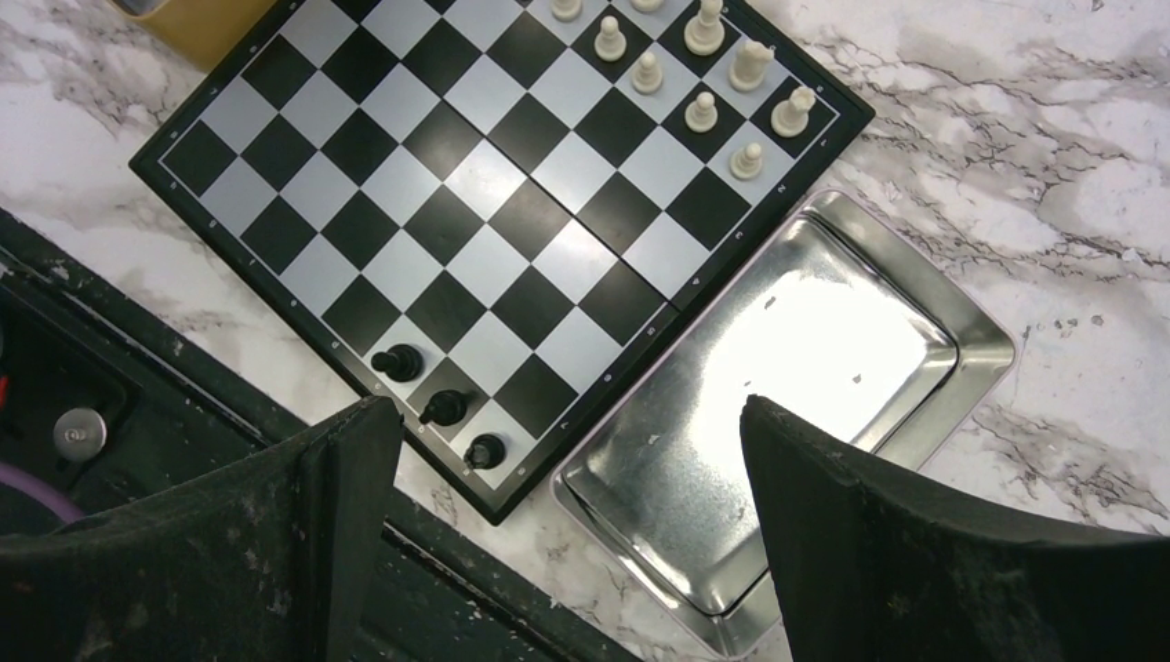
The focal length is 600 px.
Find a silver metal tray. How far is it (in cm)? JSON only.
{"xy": [842, 331], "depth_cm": 30.4}
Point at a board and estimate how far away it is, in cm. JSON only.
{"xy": [469, 206], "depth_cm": 30.7}
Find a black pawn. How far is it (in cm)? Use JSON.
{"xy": [396, 362], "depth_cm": 28.6}
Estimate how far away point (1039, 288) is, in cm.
30.2
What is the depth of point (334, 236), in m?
0.31
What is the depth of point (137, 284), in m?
0.33
